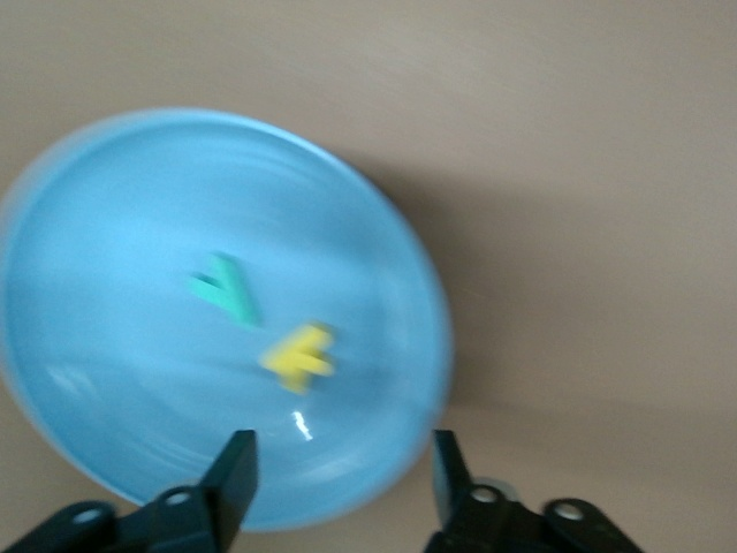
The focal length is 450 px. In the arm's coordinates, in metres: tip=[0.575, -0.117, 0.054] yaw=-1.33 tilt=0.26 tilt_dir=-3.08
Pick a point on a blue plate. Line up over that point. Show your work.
Blue plate: pixel (114, 345)
Where the gripper would land: (355, 372)
Gap right in the picture ≈ -0.116 m
Gap up in the picture ≈ 0.016 m
Picture right, in the arm's axes = (cos(yaw), sin(yaw)) = (cos(-1.33), sin(-1.33)) = (0.238, -0.971)
Picture up, in the arm's axes = (-sin(yaw), cos(yaw)) = (0.971, 0.238)
Move = gap right · picture right + gap up · picture up = -0.116 · (0.238, -0.971) + 0.016 · (0.971, 0.238) = (-0.012, 0.116) m
Target = tip + move = (0.575, -0.117) + (-0.012, 0.116) = (0.563, -0.001) m
Distance to move = √((-0.012)² + 0.116²) = 0.117 m
Lined up before moving (within 0.02 m)? 0.117 ≥ 0.02, so no
